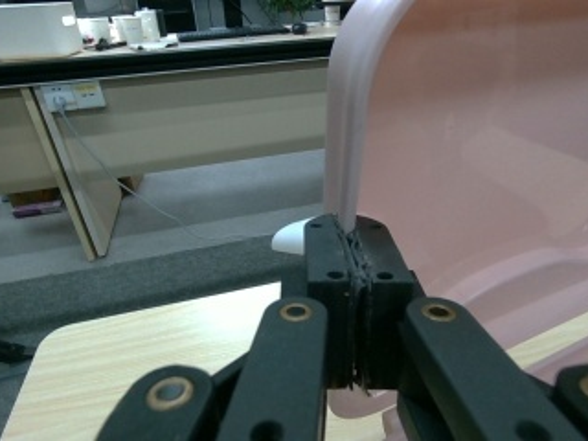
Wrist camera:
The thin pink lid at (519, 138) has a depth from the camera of 185 mm.
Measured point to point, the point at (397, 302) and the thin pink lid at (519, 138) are 149 mm apart.
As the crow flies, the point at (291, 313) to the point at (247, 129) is 1478 mm.
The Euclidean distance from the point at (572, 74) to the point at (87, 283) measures 1584 mm.
